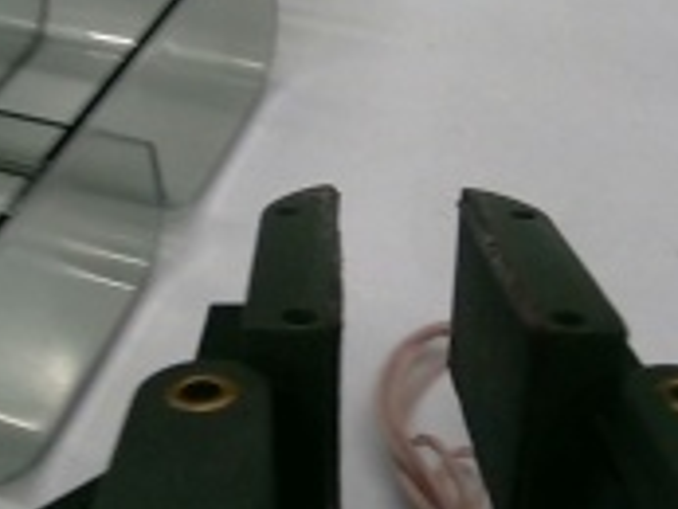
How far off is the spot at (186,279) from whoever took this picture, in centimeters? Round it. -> Depth: 16 cm.
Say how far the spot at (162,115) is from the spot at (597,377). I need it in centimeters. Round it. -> My estimate is 10 cm.
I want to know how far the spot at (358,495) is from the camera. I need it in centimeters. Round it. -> The spot at (358,495) sits about 13 cm away.
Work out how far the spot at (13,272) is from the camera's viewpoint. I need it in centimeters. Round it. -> Roughly 11 cm from the viewpoint.
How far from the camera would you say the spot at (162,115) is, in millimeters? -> It's roughly 146 mm from the lens.
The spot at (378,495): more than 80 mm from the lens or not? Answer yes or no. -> Yes.
